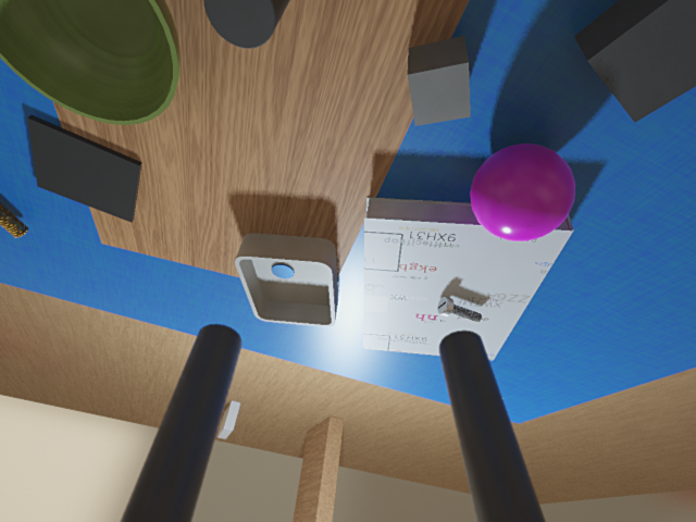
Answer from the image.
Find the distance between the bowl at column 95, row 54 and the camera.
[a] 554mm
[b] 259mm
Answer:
b
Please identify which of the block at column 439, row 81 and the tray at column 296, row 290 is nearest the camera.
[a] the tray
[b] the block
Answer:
b
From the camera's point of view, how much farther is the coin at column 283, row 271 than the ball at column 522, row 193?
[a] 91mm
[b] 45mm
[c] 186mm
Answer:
c
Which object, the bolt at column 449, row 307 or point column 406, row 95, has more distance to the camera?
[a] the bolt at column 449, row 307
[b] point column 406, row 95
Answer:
a
